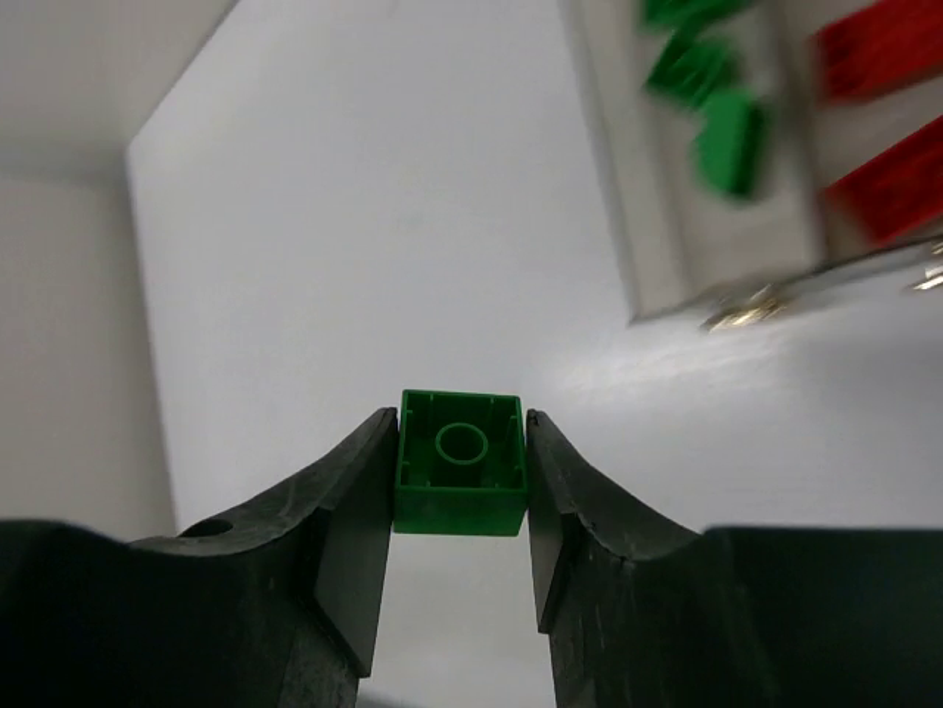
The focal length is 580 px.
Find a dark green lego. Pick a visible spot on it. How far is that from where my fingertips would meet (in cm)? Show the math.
Where the fingertips would meet: pixel (461, 424), depth ≈ 14.9 cm
Dark green lego: pixel (460, 463), depth ≈ 13.2 cm
Forward = object depth − fingertip depth = 13.2 − 14.9 = -1.7 cm
Right of the fingertips ≈ 0.0 cm
Down from the fingertips ≈ 0.7 cm
Straight-line distance = √(forward² + right² + down²) = √((-1.7)² + 0.0² + 0.7²) = 1.8 cm
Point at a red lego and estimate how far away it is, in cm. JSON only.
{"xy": [892, 195], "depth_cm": 22.5}
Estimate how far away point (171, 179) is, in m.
0.746
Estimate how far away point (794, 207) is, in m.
0.269
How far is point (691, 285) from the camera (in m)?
0.304
